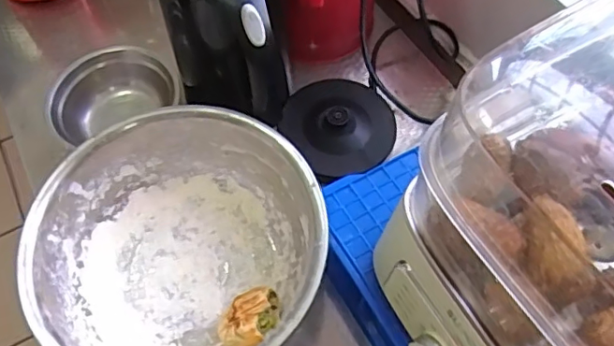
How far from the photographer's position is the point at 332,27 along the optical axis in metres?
0.735

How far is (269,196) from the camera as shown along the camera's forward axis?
644 mm

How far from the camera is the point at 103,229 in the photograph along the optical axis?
62.8cm

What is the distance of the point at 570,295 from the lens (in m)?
0.372

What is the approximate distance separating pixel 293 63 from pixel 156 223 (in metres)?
0.289

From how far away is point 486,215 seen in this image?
0.383 meters

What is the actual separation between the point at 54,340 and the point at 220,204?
24.1cm

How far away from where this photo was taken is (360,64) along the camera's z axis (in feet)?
2.539

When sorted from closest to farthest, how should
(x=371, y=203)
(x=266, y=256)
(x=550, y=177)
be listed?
(x=550, y=177), (x=371, y=203), (x=266, y=256)

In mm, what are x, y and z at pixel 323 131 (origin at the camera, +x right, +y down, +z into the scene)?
(20, -52, 689)

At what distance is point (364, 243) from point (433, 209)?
0.154m

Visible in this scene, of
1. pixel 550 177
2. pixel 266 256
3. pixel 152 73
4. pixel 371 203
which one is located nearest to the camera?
pixel 550 177

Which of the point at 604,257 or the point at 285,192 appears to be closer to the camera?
the point at 604,257

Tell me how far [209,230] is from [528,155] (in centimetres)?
37.0

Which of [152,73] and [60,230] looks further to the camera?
[152,73]

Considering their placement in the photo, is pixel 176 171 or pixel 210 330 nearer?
pixel 210 330

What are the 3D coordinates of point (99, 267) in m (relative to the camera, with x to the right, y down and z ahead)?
(-0.235, 0.108, 0.615)

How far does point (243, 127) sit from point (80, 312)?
259mm

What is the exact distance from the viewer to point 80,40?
0.861 m

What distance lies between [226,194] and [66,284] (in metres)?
0.202

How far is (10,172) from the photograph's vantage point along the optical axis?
1.714 meters

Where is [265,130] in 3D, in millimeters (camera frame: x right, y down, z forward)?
(-45, -46, 585)

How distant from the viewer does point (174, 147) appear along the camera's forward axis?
63.3 cm
